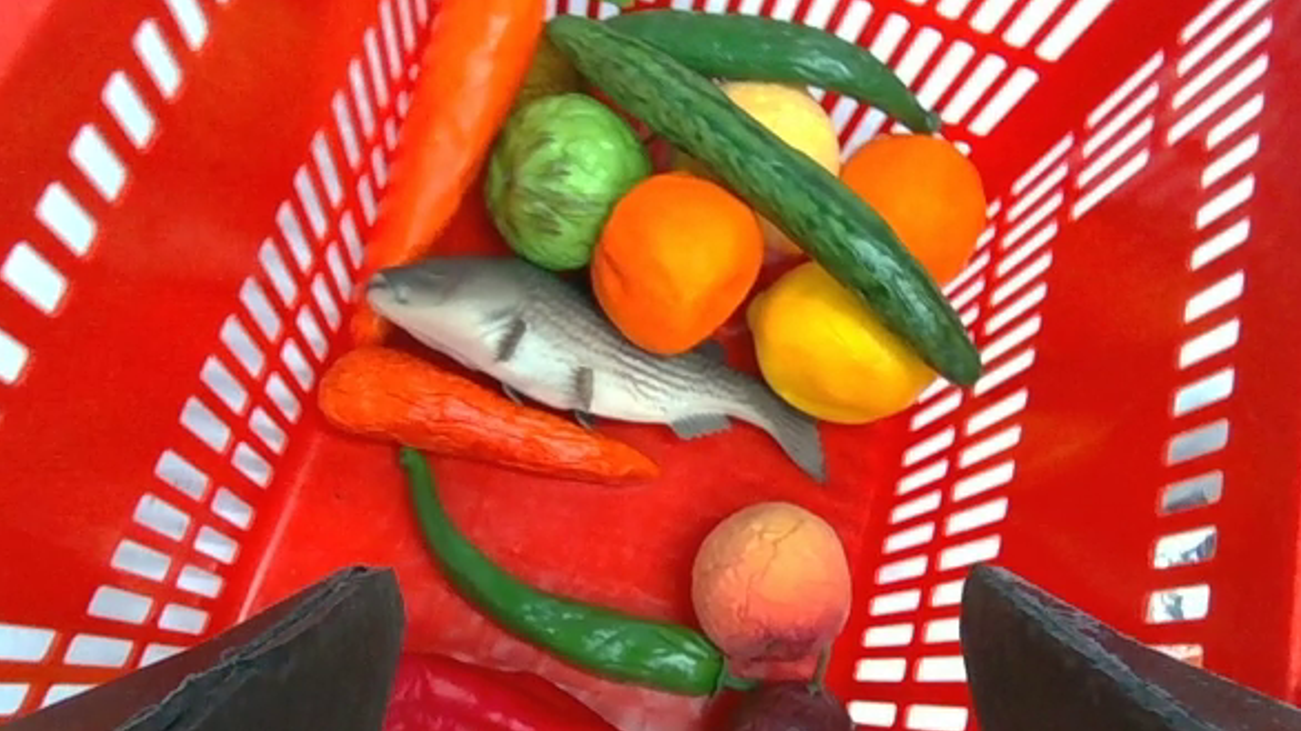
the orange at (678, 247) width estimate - 62 millimeters.
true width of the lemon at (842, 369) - 53 millimeters.
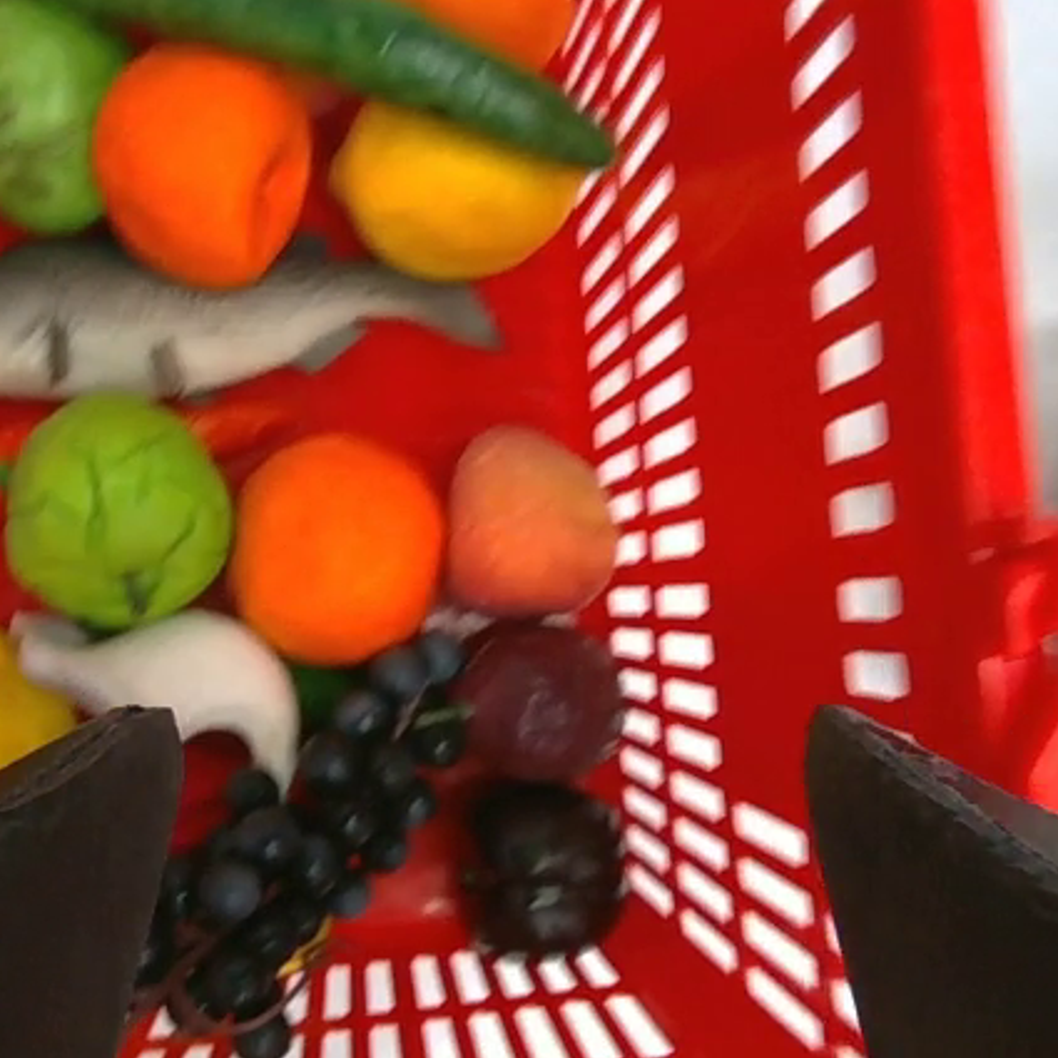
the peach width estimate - 54 millimeters.
